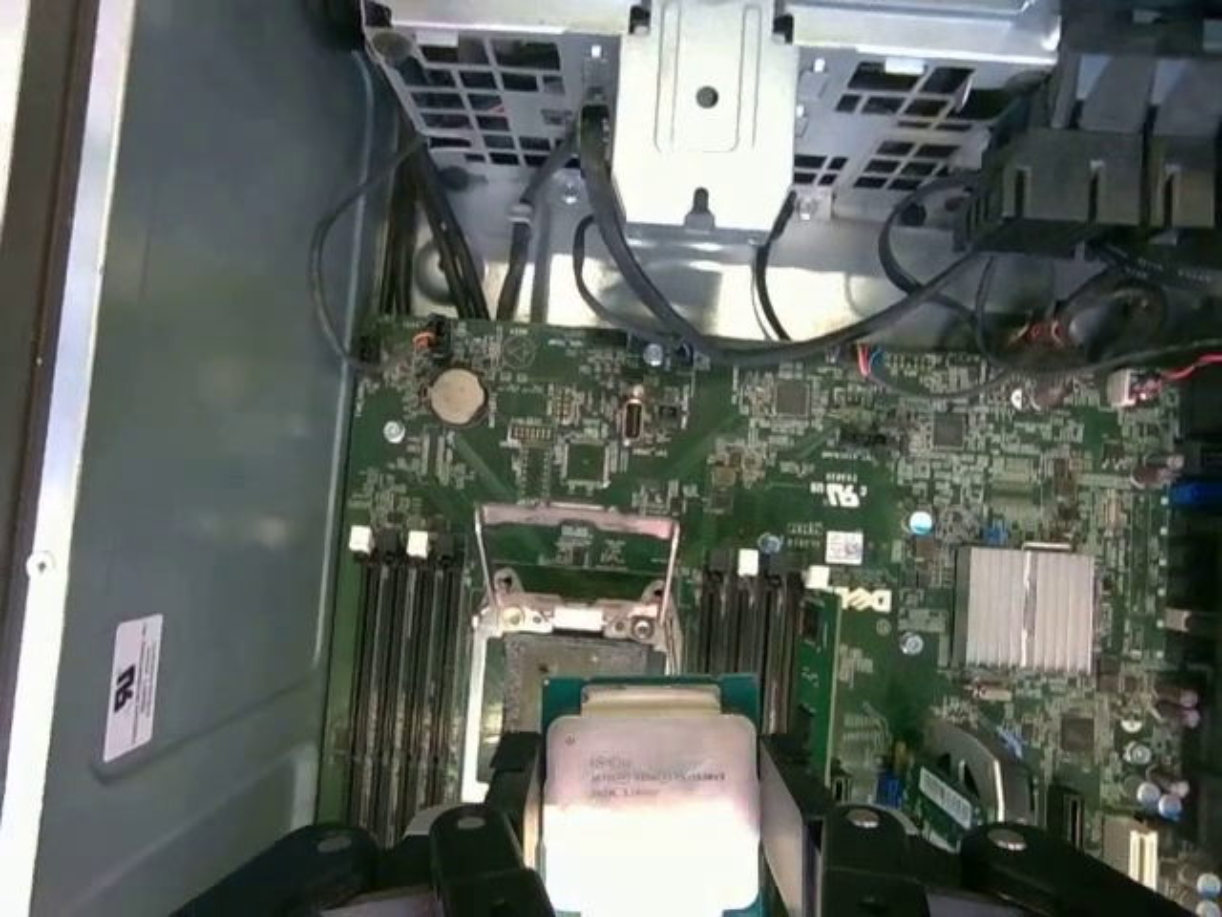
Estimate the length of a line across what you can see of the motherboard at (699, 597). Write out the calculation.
True size ≈ 29.9 cm
Edge pixels: (338, 572), (1161, 630)
Size in the image = √((1161 - 338)² + (630 - 572)²) = 825 px
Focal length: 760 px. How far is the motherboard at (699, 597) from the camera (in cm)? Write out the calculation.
Distance from the camera = focal length × true size / size in the image = 760 × 29.9 / 825 = 27.5 cm
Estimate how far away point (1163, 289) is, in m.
0.260
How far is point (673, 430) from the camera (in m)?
0.280
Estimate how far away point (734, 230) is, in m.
0.204
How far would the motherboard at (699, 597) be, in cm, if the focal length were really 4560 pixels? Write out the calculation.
Distance from the camera = focal length × true size / size in the image = 4560 × 29.9 / 825 = 165.3 cm
